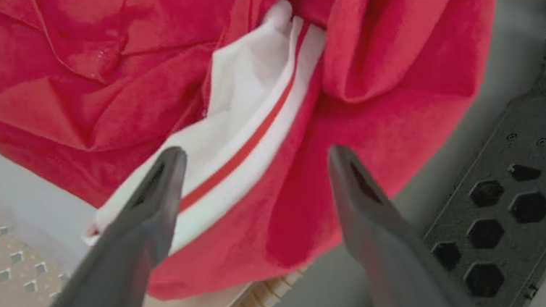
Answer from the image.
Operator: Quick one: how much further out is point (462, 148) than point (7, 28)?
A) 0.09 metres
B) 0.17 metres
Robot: B
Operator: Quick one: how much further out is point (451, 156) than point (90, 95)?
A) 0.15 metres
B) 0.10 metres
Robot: A
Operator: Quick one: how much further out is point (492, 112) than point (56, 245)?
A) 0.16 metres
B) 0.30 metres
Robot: A
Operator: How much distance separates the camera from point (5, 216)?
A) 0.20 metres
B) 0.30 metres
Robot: A
